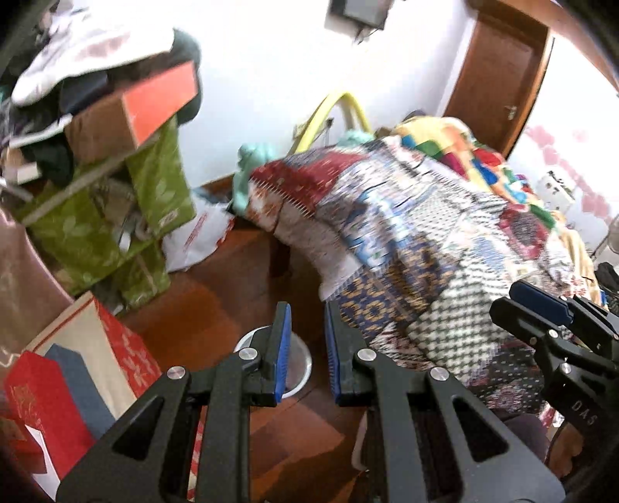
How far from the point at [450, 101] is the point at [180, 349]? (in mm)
about 3442 mm
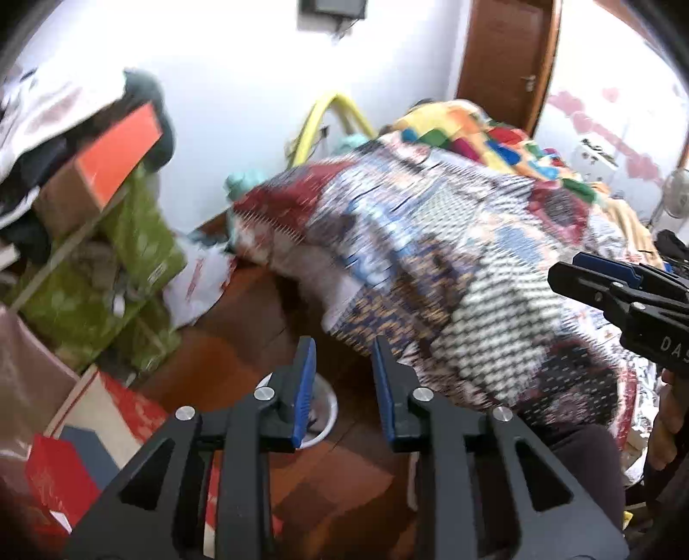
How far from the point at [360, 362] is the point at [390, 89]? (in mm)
about 1834 mm
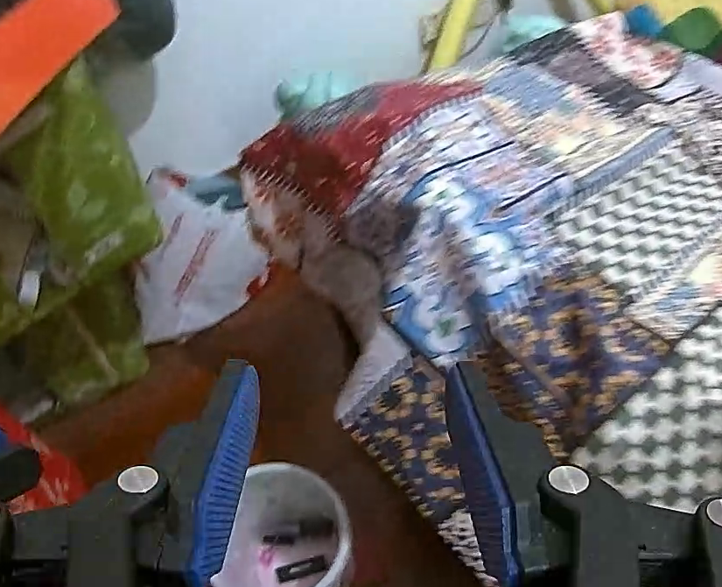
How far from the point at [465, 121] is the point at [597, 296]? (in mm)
about 212 mm
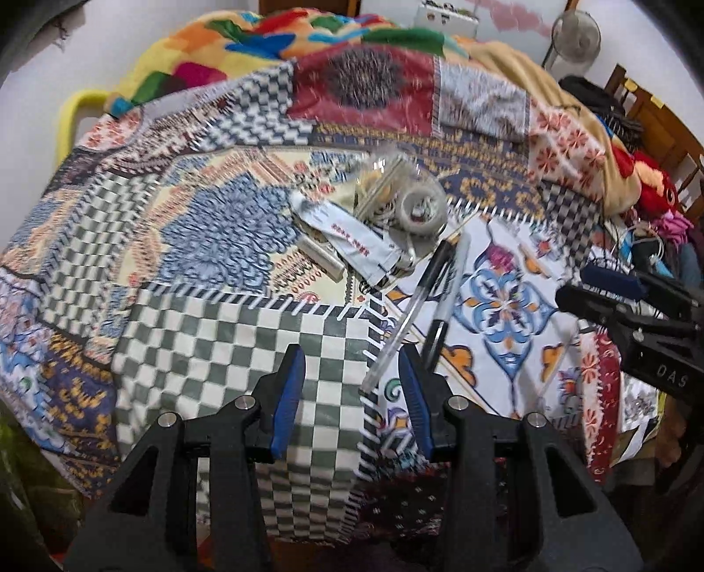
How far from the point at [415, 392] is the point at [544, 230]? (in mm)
about 257 mm
